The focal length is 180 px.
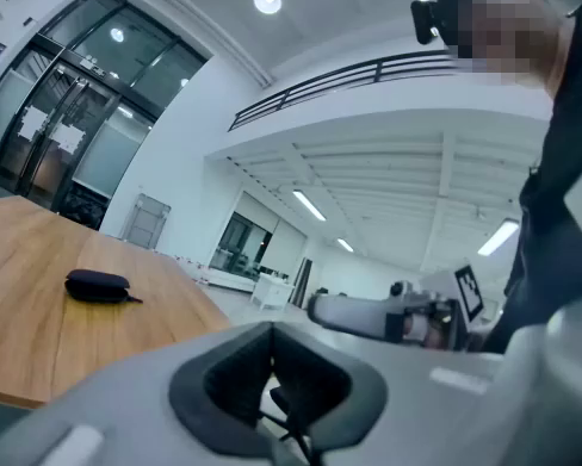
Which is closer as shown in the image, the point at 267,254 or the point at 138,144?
the point at 138,144

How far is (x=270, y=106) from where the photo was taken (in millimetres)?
2516

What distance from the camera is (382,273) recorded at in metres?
4.662

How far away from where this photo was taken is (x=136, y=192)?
2280 millimetres

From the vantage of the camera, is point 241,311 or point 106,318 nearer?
point 106,318

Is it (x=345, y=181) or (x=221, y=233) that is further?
(x=221, y=233)

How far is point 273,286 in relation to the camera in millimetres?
3675

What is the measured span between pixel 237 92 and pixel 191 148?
1.622 meters

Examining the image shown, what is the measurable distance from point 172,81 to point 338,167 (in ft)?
11.354

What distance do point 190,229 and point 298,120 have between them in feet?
8.626

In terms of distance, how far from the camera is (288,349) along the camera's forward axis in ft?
0.287

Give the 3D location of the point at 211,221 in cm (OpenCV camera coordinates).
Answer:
(-156.3, -24.2, 333.8)

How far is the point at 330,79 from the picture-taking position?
1918 millimetres

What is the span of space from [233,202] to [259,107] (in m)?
1.884

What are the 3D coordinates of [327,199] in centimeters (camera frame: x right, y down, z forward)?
(65.5, -59.5, 320.1)

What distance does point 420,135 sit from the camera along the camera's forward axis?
134.9cm

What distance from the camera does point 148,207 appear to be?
2438 millimetres

